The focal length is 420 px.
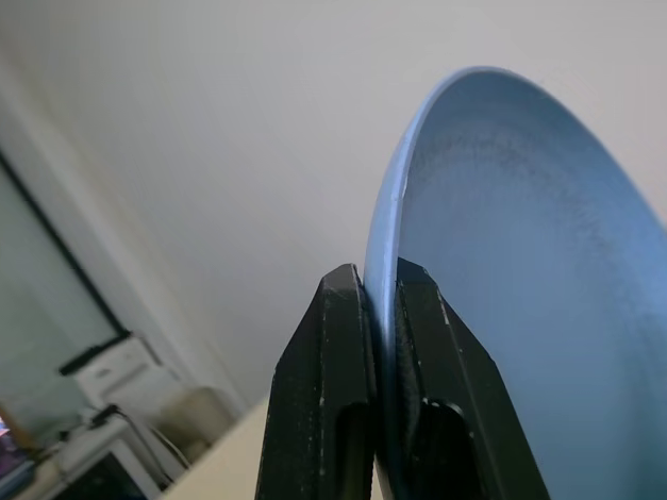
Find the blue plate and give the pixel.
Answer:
(511, 315)

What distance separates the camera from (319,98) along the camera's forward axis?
793 mm

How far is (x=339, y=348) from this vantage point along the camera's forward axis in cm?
6.5

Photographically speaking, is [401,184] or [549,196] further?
[549,196]

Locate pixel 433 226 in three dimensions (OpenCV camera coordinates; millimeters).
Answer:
(31, -8, 133)

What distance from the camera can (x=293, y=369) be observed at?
2.51 inches

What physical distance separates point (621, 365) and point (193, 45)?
3.058 feet

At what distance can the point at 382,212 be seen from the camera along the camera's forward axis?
0.277 feet

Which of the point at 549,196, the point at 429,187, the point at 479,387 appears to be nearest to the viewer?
the point at 479,387

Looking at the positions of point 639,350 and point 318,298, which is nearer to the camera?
point 318,298

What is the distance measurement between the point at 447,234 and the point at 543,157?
72 millimetres

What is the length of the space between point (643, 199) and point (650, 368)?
7.6 cm

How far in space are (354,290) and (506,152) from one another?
0.117 meters

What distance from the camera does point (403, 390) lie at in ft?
0.215

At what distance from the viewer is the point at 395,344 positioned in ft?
0.234

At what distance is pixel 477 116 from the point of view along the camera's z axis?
0.147 metres

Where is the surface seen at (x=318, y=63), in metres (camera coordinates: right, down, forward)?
(-0.028, -0.345, 0.774)

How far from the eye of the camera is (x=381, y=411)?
6.8cm
